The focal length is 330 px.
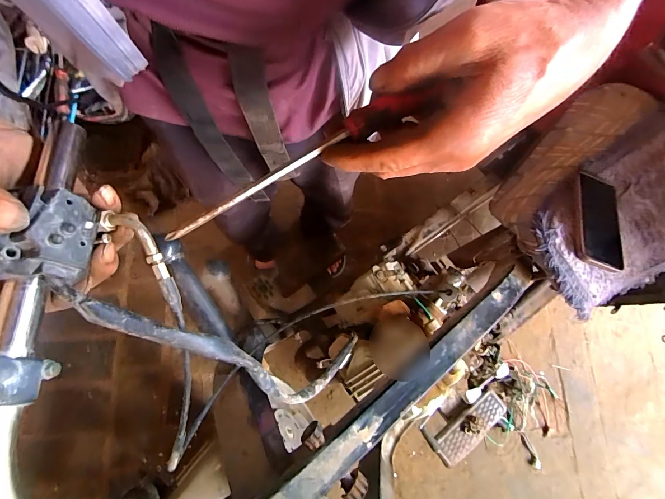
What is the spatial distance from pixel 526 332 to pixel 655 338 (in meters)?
0.424

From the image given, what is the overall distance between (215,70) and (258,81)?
0.134 ft

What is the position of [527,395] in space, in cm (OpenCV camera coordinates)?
(66.1, 49.4, 113.1)

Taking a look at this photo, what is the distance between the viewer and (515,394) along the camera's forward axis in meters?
1.163

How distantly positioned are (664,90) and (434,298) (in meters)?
0.541

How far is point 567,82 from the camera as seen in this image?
0.178 metres

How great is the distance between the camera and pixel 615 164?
0.566 m

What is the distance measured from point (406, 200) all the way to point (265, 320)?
32.73 inches

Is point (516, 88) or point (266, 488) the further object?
point (266, 488)

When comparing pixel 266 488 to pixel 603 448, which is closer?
pixel 266 488

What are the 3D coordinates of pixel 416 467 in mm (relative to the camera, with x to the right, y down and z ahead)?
(281, 734, 1121)

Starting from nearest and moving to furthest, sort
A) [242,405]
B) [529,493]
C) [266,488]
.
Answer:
1. [266,488]
2. [242,405]
3. [529,493]

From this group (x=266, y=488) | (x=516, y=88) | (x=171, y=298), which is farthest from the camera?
(x=266, y=488)

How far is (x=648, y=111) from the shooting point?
0.568 meters

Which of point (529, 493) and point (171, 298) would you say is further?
point (529, 493)

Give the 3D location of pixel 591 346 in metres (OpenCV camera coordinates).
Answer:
(0.925, 0.347, 1.191)

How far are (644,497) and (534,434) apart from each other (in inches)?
16.09

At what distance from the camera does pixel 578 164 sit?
1.863ft

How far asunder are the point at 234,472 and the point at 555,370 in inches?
47.09

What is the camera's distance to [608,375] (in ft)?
3.869

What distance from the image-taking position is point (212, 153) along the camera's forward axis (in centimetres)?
43.0

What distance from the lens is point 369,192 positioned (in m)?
1.350

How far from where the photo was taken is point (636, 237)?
1.869ft
